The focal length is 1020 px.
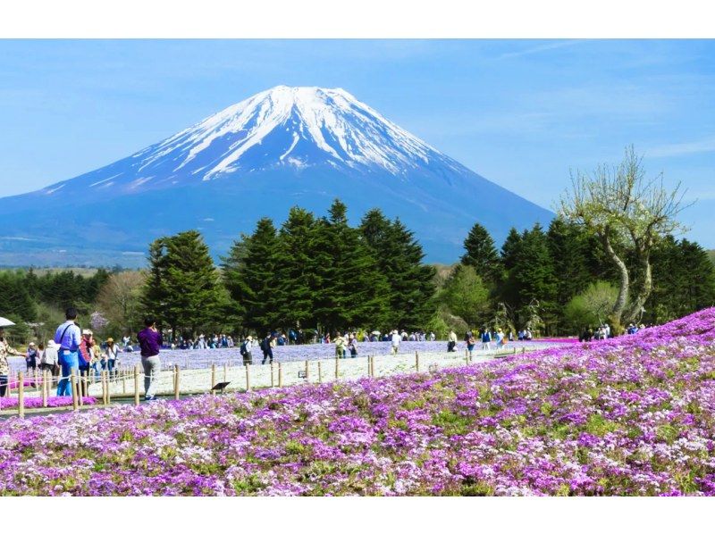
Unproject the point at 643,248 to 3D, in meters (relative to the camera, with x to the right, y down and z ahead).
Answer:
(16.05, -1.03, 57.12)

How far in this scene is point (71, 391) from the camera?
28.2 m

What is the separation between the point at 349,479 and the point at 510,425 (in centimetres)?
489

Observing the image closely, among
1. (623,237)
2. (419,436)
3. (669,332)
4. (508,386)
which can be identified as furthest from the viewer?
(623,237)

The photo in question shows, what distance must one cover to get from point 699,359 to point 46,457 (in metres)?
17.2

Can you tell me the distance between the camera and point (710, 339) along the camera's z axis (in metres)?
31.8

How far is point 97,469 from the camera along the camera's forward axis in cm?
1825

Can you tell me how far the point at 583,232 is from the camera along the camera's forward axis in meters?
60.7

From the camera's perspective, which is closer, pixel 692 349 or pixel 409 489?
pixel 409 489

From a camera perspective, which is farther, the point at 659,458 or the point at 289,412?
the point at 289,412

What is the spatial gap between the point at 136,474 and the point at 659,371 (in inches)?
536

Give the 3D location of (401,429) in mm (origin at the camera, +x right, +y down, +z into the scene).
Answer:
(893, 3293, 20516)

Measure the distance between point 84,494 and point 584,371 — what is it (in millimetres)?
13585

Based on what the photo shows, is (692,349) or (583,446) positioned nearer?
(583,446)

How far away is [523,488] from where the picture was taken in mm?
15953

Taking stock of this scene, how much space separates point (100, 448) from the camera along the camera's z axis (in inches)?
768

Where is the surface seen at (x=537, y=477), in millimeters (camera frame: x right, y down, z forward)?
(2919, 3411, 16469)

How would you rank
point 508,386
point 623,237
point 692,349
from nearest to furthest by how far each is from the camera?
point 508,386
point 692,349
point 623,237

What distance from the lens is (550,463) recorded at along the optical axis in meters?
17.3

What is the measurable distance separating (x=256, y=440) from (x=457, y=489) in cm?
514

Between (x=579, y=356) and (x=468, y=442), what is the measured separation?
10.7 metres

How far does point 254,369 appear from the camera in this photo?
4972 cm

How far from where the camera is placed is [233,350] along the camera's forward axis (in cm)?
7450
